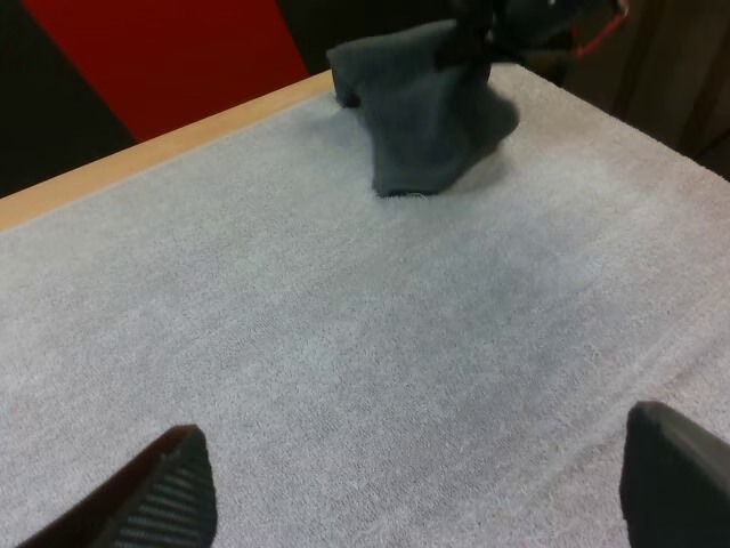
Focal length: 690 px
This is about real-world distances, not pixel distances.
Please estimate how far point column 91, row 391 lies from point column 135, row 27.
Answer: Close to 56.3 cm.
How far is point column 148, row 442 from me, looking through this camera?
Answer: Its depth is about 43.3 cm.
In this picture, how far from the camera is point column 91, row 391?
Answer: It's about 45.5 cm away.
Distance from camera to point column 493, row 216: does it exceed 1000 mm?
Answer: No
